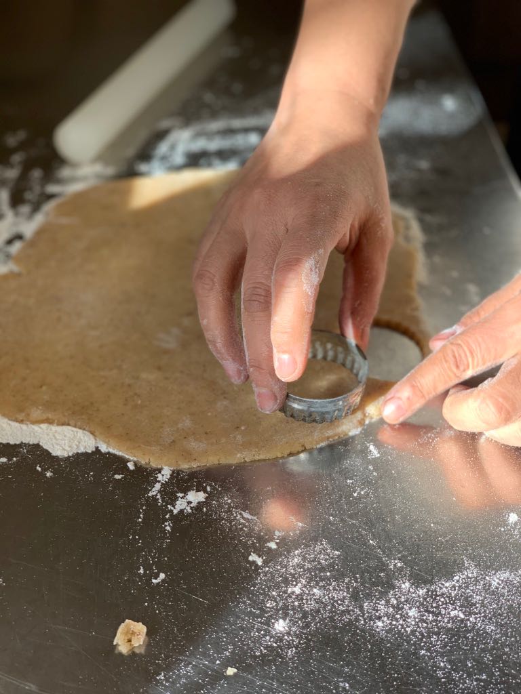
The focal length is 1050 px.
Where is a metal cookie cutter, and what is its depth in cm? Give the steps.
Position in the image: (330, 404)
Endpoints: (312, 423), (349, 339)
Apparent span = √((349 - 312)² + (423 - 339)²) = 92 px
Real span ≈ 5.2 cm
Distance from the camera = focal length × real span / apparent span = 1050 × 5.2 / 92 = 59.3 cm
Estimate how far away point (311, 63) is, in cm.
66.5
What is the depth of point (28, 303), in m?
0.686
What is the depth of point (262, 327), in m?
0.554
